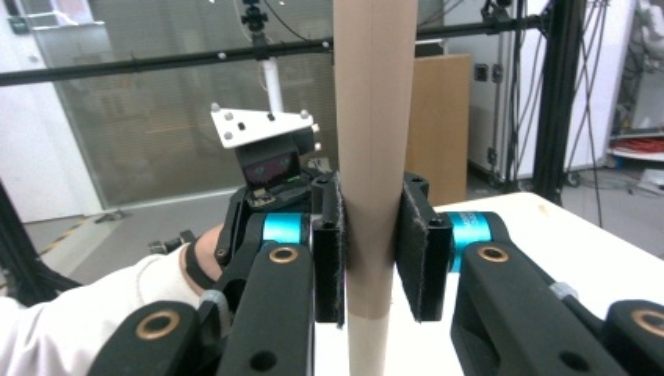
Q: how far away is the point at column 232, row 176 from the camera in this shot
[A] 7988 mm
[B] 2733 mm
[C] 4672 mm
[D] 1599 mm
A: B
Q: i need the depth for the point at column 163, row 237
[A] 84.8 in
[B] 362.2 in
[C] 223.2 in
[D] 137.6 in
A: A
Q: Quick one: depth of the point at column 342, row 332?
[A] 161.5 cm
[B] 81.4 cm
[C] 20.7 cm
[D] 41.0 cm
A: D
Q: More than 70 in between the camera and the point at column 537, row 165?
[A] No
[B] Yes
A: A
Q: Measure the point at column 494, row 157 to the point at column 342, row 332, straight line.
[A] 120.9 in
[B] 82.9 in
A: B
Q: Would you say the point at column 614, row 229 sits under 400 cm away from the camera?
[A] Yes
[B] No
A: A
